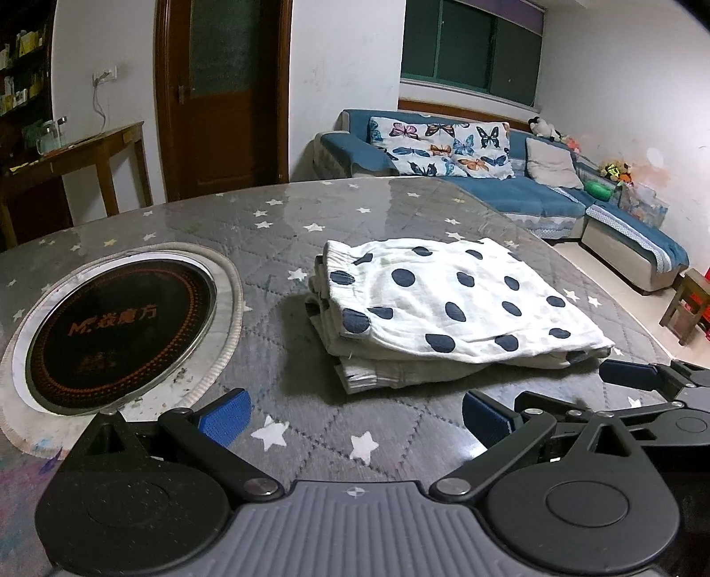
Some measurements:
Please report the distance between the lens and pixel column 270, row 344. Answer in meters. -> I'd say 0.258 m.
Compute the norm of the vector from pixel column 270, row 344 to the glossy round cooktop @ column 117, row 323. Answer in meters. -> approx 0.172 m
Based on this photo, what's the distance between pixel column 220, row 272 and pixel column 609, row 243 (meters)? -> Best guess: 2.537 m.
